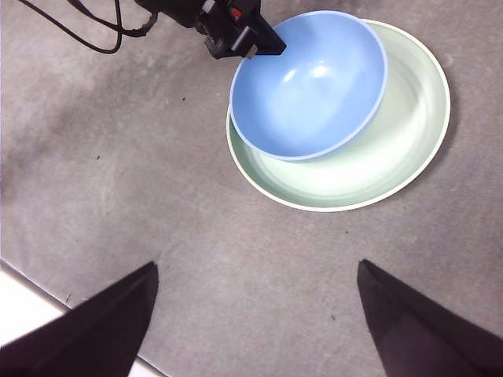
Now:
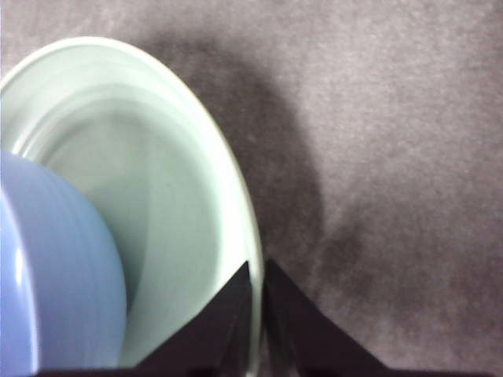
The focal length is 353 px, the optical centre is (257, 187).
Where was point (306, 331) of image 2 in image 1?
on the gripper
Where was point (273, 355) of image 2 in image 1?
on the gripper
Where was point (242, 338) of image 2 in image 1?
on the gripper
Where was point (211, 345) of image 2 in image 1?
on the gripper
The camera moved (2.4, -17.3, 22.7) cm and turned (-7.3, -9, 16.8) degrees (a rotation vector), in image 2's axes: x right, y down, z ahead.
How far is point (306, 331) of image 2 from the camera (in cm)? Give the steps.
Same point in image 1: it moves with the camera, so can't triangulate
Depth ≈ 7.8 cm
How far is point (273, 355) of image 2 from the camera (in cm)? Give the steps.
Same point in image 1: it moves with the camera, so can't triangulate
Depth ≈ 10.6 cm
